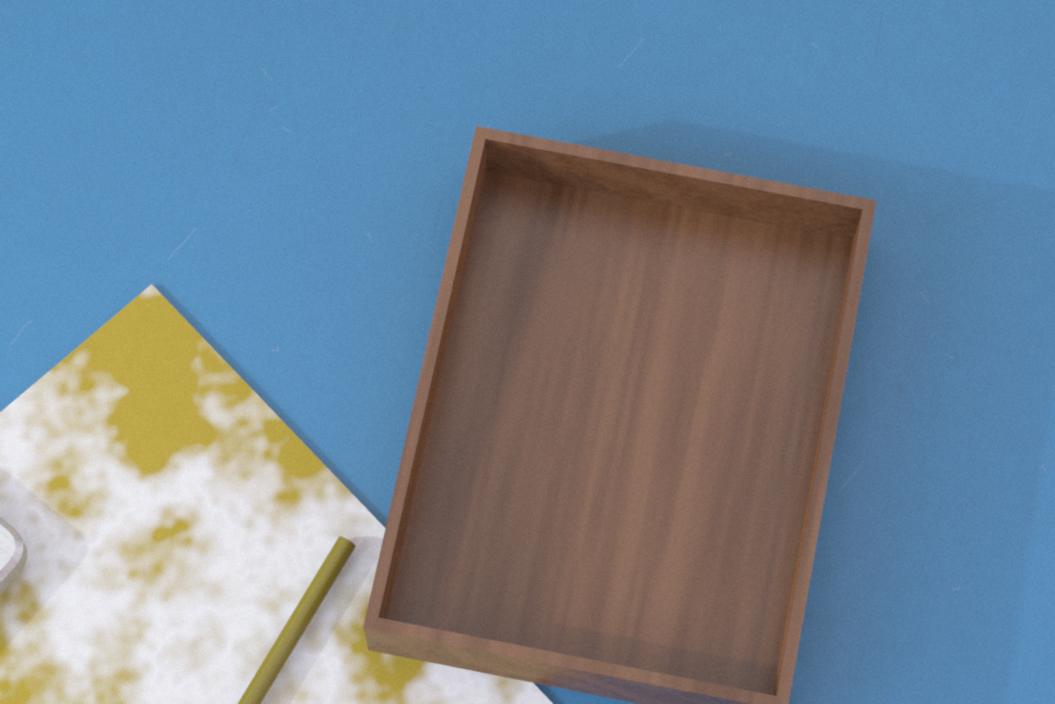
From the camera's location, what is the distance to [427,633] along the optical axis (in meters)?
0.853

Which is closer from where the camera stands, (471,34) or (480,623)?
(480,623)

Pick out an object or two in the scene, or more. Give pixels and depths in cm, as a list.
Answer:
- tray [622, 426]: 90.0 cm

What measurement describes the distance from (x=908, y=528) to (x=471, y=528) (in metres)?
0.133

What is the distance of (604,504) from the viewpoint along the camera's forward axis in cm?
89.2

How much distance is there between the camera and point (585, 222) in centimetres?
92.2

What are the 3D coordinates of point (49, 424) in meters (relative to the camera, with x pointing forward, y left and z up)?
(0.904, 0.147, -0.022)

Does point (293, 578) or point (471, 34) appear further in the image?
point (471, 34)

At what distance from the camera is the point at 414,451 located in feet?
2.856

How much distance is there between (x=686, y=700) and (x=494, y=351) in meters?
0.127

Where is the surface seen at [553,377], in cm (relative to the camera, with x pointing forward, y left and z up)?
(90.6, -0.8, -0.8)

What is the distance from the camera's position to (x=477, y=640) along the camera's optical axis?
0.852 metres

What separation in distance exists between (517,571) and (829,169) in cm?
16.6

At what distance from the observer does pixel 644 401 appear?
903mm

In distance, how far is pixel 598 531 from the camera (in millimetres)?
890

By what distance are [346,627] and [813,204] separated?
7.55 inches

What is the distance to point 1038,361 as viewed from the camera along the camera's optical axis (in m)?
0.912
